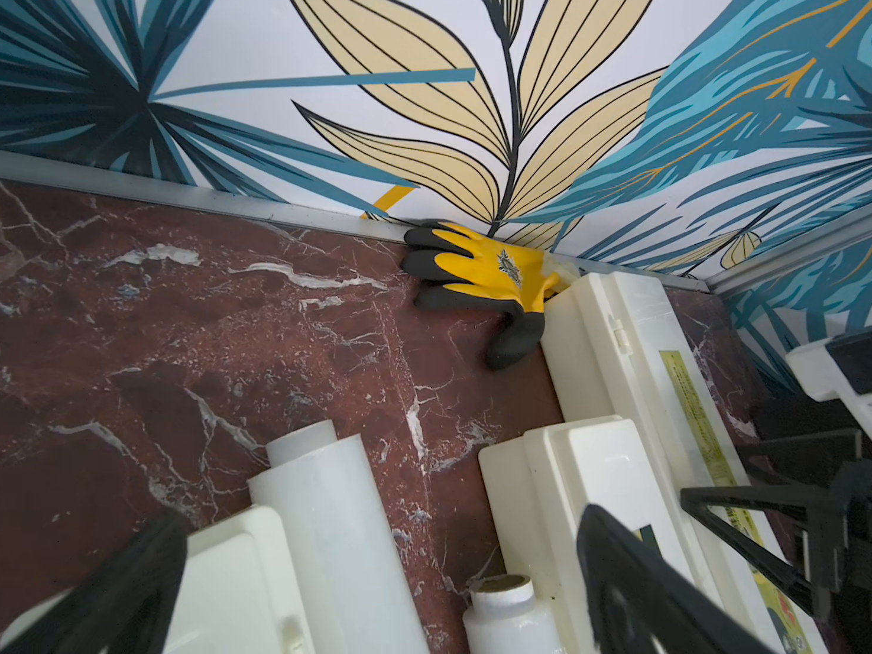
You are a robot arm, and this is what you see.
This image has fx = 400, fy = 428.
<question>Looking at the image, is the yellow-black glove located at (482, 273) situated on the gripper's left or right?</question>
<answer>Right.</answer>
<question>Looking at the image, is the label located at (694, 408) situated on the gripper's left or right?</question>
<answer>Right.</answer>
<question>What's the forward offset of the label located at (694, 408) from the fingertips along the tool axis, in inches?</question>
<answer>Approx. 7.5 inches.</answer>
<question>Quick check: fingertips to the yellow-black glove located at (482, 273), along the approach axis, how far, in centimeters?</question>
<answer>Approx. 29.0 centimeters.</answer>
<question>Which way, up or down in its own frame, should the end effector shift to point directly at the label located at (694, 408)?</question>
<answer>Down.</answer>
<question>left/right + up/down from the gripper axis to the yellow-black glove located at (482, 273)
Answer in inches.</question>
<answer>3.9 inches to the right and 2.6 inches down.</answer>
